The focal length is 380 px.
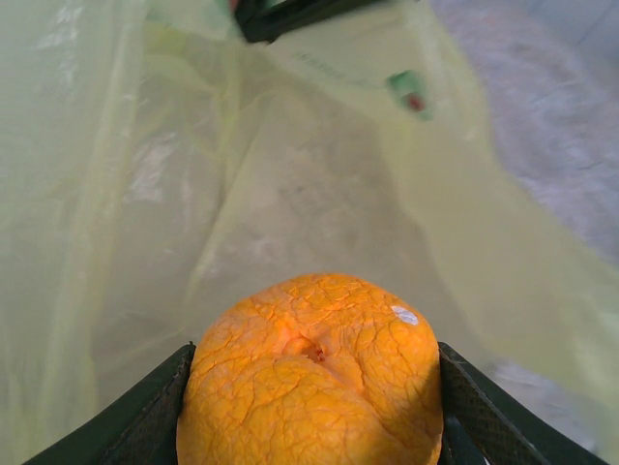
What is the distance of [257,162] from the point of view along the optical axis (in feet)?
0.932

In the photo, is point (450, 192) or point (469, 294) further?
point (450, 192)

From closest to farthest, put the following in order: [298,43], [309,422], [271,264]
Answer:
[309,422] → [298,43] → [271,264]

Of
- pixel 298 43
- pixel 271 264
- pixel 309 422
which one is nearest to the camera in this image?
pixel 309 422

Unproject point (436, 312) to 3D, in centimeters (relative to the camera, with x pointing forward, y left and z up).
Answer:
(25.1, -8.5, -5.2)

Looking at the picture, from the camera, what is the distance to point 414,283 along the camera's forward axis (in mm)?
258

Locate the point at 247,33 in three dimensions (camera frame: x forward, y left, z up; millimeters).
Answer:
(169, 27, 90)

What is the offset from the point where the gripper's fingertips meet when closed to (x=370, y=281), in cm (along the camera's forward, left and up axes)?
(15.9, -4.1, 0.1)

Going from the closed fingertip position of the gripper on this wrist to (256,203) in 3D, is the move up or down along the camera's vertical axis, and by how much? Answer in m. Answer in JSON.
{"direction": "up", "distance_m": 0.054}

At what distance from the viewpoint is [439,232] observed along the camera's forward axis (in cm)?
27.9

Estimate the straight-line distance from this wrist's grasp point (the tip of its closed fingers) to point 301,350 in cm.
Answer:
1.7

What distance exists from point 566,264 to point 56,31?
0.450m

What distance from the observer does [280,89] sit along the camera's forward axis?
32.0cm

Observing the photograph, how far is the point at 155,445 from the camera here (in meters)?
0.055

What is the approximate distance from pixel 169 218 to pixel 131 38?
0.182m

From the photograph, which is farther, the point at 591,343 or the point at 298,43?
the point at 591,343

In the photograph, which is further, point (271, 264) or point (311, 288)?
point (271, 264)

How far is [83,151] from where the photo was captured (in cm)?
26.7

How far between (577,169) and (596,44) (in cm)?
24.6

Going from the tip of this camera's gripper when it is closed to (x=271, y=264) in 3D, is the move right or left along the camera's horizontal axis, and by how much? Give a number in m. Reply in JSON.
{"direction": "left", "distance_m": 0.026}

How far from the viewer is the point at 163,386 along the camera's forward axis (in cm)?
7.1

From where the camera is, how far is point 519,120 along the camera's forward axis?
34.7 cm

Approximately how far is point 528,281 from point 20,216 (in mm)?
348

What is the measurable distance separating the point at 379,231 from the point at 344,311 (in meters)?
0.192

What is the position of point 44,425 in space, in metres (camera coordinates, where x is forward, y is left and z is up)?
(0.193, 0.136, -0.098)

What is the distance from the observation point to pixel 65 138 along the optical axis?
0.885 feet

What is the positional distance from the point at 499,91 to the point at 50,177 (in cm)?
38.6
